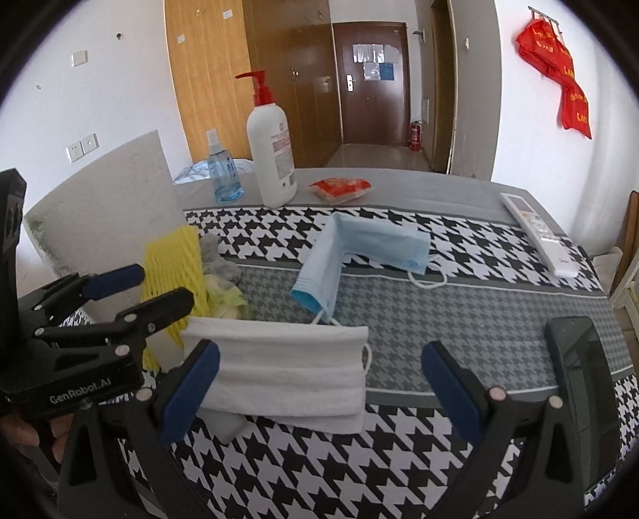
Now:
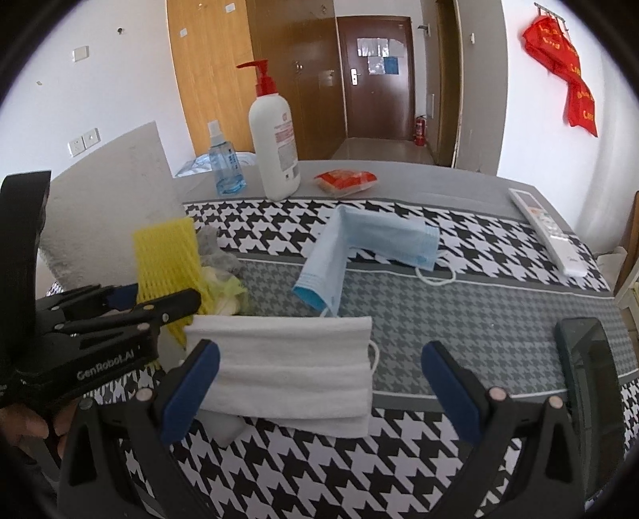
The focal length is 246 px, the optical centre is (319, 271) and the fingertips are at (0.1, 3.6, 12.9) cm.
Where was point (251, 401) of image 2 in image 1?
[250, 400]
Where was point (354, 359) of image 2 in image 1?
[348, 360]
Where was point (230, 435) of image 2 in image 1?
[231, 432]
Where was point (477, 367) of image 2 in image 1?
[467, 365]
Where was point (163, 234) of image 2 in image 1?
[168, 242]
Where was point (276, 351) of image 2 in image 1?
[274, 352]
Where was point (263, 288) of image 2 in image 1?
[262, 293]
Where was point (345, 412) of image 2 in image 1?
[340, 410]
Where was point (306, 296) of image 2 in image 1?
[302, 299]
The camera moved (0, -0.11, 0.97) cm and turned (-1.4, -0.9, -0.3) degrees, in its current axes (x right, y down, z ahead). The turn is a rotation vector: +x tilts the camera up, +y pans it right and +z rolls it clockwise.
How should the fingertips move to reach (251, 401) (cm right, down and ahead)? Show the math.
In image 1: (250, 400)
Lens distortion: too large to triangulate
Depth by eye ≈ 12.4 cm
Right of the camera ≈ -4.0 cm
Down from the camera ≈ 7.5 cm
From the fingertips = (right, down, depth) − fingertips = (-4.0, 7.5, 12.4) − (0.1, 3.6, 12.9) = (-4.1, 3.9, -0.5) cm
Between the fingers? no
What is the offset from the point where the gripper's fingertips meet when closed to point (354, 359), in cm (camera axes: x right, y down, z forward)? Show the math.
In image 1: (348, 360)
Lens distortion: small
Without the rotation = (348, 360) rotated by (1.4, 0.9, 0.3) degrees = (351, 354)
Shift in y = 354 − 359 = -5 px, too small to triangulate
Depth by eye ≈ 13.5 cm
Right of the camera ≈ 2.0 cm
Down from the camera ≈ 5.1 cm
From the fingertips = (right, down, depth) − fingertips = (2.0, 5.1, 13.5) − (0.1, 3.6, 12.9) = (1.9, 1.5, 0.6) cm
Between the fingers? maybe
